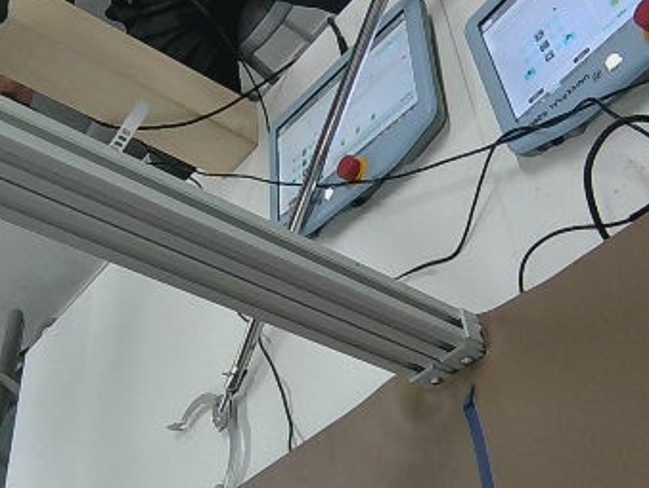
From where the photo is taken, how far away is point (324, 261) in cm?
57.7

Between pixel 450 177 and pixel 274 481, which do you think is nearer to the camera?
pixel 274 481

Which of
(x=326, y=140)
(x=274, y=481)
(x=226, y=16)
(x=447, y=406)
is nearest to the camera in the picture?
(x=447, y=406)

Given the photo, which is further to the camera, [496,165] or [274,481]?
[496,165]

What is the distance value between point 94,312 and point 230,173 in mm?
440

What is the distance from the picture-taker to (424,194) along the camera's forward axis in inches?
37.91

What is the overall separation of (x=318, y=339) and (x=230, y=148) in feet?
2.440

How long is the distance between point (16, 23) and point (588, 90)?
2.424 feet

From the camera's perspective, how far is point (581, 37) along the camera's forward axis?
814 mm

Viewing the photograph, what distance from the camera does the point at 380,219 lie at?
1011 mm

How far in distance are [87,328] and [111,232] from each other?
1140 millimetres

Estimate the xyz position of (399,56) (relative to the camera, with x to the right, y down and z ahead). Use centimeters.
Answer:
(8.7, -22.0, 104.4)

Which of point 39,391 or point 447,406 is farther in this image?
point 39,391

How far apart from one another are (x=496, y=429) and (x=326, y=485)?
0.187 meters

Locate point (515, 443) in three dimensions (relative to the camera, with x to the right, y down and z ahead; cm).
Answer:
(13.0, 13.6, 60.3)

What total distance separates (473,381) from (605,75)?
30.2 cm

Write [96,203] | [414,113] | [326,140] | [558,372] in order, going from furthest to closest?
1. [326,140]
2. [414,113]
3. [558,372]
4. [96,203]

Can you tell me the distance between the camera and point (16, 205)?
491mm

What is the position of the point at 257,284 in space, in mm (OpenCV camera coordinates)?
(-43, 26, 567)

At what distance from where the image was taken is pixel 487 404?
63.5 cm

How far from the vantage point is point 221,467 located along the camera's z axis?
1.077 meters

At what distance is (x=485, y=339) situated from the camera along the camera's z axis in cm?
65.4

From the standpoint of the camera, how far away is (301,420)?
98.8 centimetres
